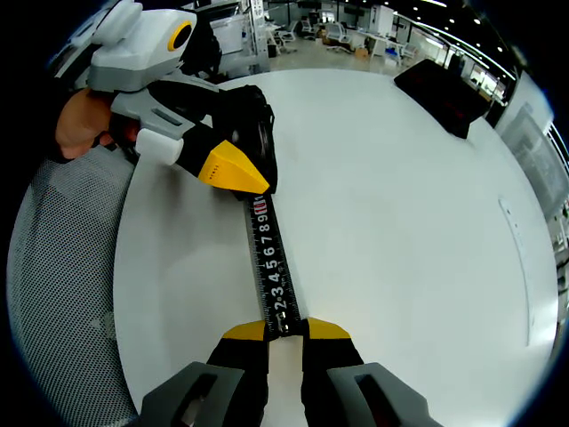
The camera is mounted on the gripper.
Operator: Let me know the depth of the spot at column 250, row 133. Use cm. No need to be exact. Tell me briefly.
Robot: Looks like 13cm.
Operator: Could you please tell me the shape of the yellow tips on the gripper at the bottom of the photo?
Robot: Roughly triangular, with rounded outer edges
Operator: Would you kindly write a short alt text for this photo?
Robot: Two grippers with yellow tips hold a black measuring tape over a white table in an office.
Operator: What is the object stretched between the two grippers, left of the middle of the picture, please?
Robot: A black measuring tape with white numbers
Operator: How far is the surface at column 177, row 181 from me, looking through this camera? Use cm. No need to be exact. Tell me briefly.
Robot: Looks like 20cm.
Operator: Find the depth of the surface at column 335, row 293. Use cm. No need to be exact. Tell me briefly.
Robot: 13cm, roughly.
